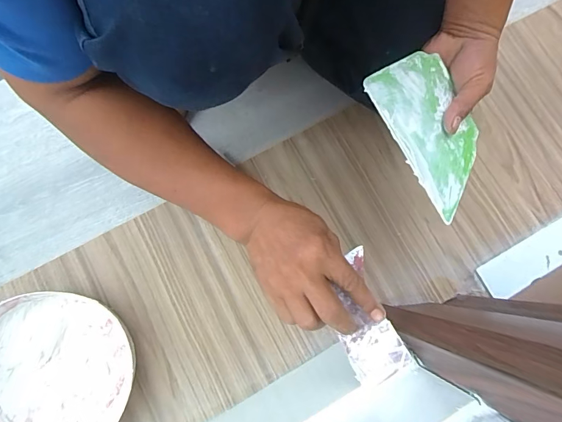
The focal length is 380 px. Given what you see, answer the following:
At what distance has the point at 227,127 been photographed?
583 millimetres

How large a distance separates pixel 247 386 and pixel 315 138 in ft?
1.225

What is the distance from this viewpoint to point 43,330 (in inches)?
20.12

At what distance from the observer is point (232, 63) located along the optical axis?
235 millimetres

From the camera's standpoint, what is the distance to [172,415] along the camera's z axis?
20.39 inches

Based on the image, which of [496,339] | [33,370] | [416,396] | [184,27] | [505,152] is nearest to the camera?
[184,27]

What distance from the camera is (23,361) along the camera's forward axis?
0.506m

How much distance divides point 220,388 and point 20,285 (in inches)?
12.45

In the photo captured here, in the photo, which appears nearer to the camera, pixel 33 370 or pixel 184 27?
pixel 184 27

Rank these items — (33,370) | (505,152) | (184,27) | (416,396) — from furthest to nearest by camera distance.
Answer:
(505,152)
(33,370)
(416,396)
(184,27)

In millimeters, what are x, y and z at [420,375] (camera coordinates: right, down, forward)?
(127, 150, 362)

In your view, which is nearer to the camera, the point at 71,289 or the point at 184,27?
the point at 184,27

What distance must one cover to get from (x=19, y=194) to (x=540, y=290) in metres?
0.769

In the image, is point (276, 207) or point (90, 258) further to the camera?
point (90, 258)

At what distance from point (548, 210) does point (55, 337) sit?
0.741 m

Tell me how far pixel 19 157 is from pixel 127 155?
13.27 inches

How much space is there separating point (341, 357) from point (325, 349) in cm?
2.4

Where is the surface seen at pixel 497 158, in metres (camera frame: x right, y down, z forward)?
(0.339, -0.085, 0.606)

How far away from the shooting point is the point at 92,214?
55.4 centimetres

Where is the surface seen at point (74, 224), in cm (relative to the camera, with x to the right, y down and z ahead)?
(-30.7, 1.8, 54.9)

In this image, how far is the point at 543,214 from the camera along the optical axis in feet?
1.952

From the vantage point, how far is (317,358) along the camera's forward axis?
0.541 meters

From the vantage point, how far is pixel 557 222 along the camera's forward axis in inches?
23.42
